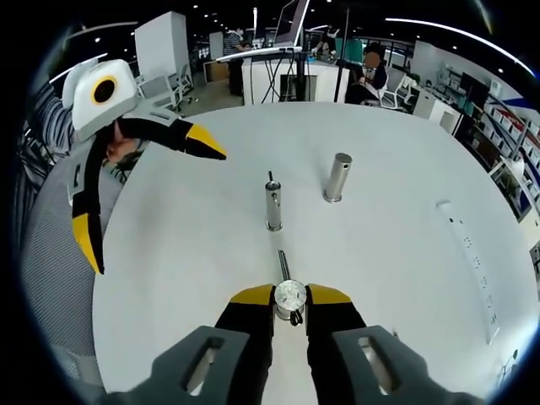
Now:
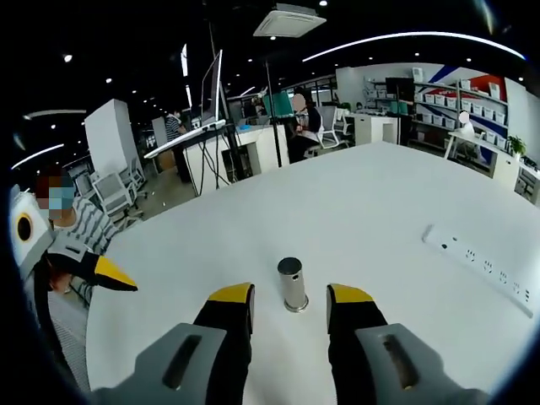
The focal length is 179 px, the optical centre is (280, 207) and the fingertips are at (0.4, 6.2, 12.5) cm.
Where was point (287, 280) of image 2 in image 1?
[337, 168]
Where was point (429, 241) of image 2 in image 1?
[441, 209]
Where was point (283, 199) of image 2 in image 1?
[339, 126]
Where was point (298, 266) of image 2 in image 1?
[349, 159]
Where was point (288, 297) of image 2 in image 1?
[329, 187]
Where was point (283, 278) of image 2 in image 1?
[335, 165]
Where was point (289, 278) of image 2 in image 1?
[341, 165]
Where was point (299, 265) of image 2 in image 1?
[350, 159]
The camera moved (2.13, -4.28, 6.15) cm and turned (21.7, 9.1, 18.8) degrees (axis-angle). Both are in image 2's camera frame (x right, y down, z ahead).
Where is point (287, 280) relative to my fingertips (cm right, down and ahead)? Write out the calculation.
In image 1: (337, 168)
Lens distortion: too large to triangulate
Depth by eye ≈ 13.5 cm
Right of the camera ≈ 0.5 cm
Down from the camera ≈ 5.9 cm
Offset = (right, down, depth) − fingertips = (0.5, 5.9, 13.5) − (0.4, 6.2, 12.5) = (0.1, -0.3, 1.0) cm
Would closing now pinch that exact spot? maybe
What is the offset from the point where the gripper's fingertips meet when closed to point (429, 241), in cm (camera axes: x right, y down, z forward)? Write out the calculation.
In image 1: (441, 209)
Lens distortion: too large to triangulate
Depth by eye ≈ 19.6 cm
Right of the camera ≈ 22.4 cm
Down from the camera ≈ 5.2 cm
Offset = (right, down, depth) − fingertips = (22.4, 5.2, 19.6) − (0.4, 6.2, 12.5) = (22.0, -1.0, 7.1) cm
Would closing now pinch that exact spot? no
